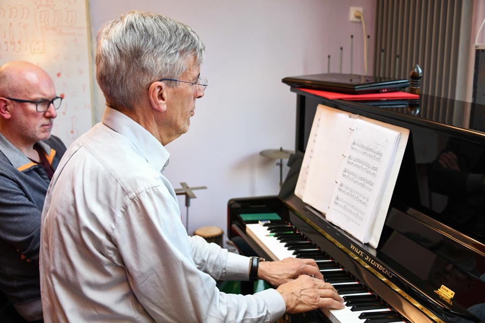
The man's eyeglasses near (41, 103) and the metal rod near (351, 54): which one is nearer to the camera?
The man's eyeglasses
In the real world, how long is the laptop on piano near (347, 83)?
1.1 feet
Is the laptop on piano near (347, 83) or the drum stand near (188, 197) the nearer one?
The laptop on piano
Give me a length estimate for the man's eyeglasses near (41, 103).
0.5 feet
